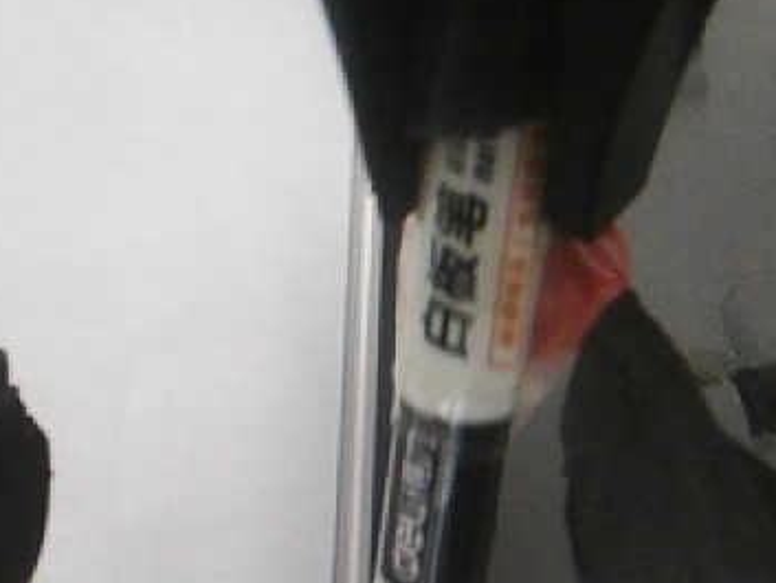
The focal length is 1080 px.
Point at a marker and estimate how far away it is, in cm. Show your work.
Pixel: (473, 243)
Opposite edges: (395, 414), (508, 432)
Span in the image = √((508 - 395)² + (432 - 414)²) = 114 px
Actual span ≈ 1.3 cm
Depth = focal length × actual span / span in the image = 1080 × 1.3 / 114 = 12.3 cm
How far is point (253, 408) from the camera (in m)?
0.42
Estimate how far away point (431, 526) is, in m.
0.13
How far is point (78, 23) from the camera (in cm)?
40.8
